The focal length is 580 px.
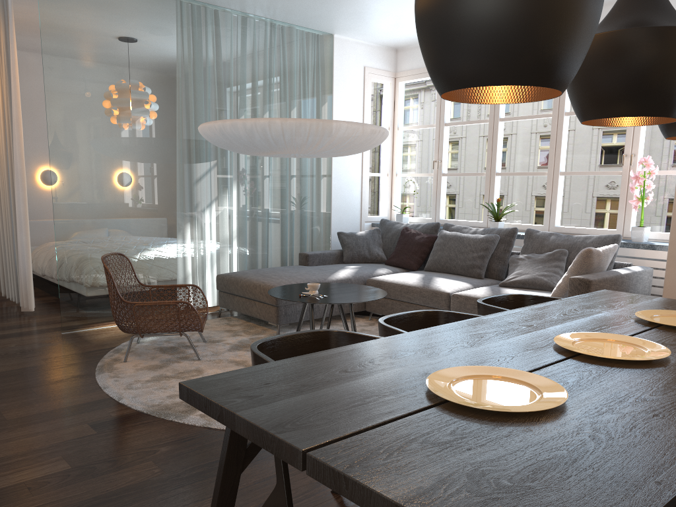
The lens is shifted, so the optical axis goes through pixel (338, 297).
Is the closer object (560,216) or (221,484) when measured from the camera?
(221,484)

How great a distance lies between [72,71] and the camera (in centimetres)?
451

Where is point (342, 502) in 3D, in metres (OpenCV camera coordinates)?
(0.02, 0.79, 2.26)

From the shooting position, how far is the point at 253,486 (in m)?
2.36

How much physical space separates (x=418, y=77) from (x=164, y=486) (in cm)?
550

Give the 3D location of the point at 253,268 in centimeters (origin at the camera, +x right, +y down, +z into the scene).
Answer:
(-85, -29, 588)

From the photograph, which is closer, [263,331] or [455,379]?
[455,379]

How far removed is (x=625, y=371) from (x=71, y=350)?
12.4ft

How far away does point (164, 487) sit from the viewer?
2.35 meters

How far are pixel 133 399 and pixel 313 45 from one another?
4230mm

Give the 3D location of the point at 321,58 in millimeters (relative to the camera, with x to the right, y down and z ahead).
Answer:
(-168, -2476, 6050)

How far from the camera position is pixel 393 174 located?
22.8 feet

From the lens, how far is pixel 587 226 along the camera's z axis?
190 feet

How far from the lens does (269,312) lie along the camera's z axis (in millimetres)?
4809

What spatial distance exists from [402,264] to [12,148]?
3706 millimetres

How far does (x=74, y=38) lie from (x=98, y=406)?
2.97m

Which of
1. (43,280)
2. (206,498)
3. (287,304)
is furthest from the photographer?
(43,280)

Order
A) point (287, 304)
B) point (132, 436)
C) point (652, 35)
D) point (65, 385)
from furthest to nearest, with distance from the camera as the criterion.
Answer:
point (287, 304) > point (65, 385) > point (132, 436) > point (652, 35)

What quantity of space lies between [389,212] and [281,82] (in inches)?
80.5

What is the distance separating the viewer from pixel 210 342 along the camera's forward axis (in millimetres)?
4518

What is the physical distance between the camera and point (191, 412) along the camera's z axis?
3.10 metres

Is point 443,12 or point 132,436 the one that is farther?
point 132,436

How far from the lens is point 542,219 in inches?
2412
